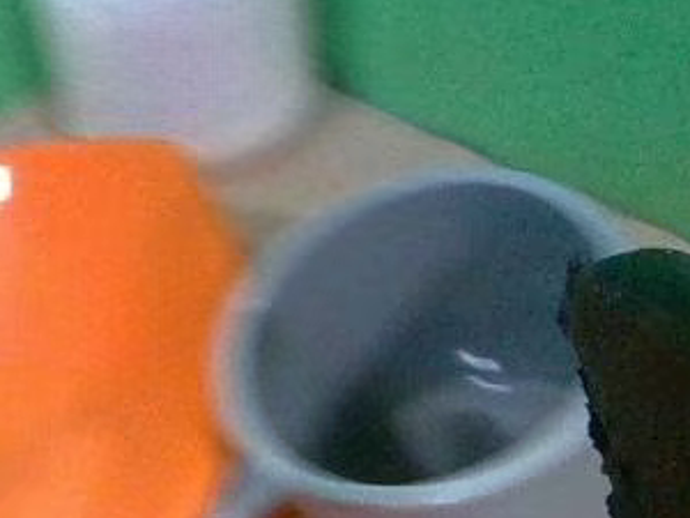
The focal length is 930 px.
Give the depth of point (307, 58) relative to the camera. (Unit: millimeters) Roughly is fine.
366

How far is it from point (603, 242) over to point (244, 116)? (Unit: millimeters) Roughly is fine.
183

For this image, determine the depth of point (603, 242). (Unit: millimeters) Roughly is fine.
203

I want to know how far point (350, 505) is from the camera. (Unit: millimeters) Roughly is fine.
174

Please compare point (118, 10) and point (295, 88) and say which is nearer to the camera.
point (118, 10)

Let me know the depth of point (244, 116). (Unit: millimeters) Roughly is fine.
353

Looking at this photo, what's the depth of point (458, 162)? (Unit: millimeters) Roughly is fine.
365

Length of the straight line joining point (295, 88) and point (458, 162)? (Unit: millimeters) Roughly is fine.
69

